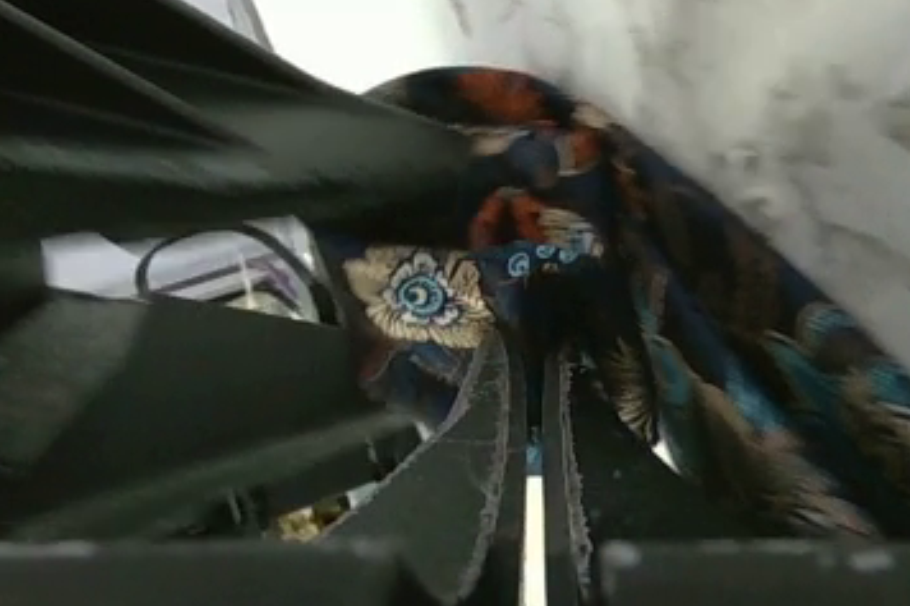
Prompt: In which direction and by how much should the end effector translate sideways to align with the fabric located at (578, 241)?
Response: Right by 0.005m

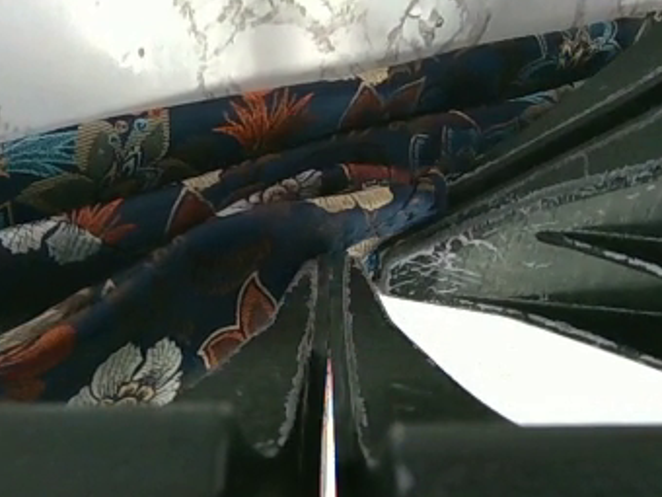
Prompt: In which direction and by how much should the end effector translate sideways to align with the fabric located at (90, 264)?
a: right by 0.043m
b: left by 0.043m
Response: b: left by 0.043m

